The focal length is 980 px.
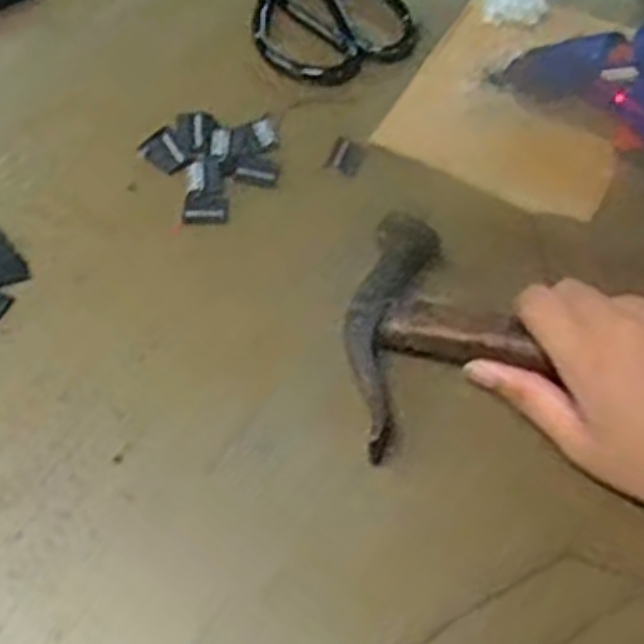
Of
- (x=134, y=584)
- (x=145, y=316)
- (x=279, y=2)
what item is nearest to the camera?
(x=134, y=584)

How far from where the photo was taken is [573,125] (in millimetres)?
553

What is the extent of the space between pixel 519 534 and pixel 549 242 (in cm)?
16.4

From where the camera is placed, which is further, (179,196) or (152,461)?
(179,196)

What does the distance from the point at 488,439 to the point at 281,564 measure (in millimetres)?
109

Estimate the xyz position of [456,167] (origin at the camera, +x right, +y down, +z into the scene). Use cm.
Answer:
(8.3, -9.7, 61.5)

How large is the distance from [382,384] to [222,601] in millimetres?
119

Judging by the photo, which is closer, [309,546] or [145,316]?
[309,546]

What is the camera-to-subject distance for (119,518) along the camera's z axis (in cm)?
44.0

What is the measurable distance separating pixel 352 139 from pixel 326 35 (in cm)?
10.1

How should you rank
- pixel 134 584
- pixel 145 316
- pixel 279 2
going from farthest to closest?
pixel 279 2 > pixel 145 316 > pixel 134 584

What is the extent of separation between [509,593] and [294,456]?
10.6cm

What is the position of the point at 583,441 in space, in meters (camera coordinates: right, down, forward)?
(0.110, 0.049, 0.443)

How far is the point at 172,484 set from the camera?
1.480ft

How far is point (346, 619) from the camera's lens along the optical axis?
42.6cm

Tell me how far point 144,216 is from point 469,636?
26.5 cm

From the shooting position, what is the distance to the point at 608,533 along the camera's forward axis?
444mm

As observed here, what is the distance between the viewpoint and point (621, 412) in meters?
0.429

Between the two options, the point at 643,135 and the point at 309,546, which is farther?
the point at 643,135

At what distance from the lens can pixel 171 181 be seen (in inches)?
21.57

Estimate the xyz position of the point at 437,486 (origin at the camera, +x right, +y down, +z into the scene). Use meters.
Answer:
(0.050, 0.071, 0.455)

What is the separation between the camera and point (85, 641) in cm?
41.2

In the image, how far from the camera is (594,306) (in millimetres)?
450
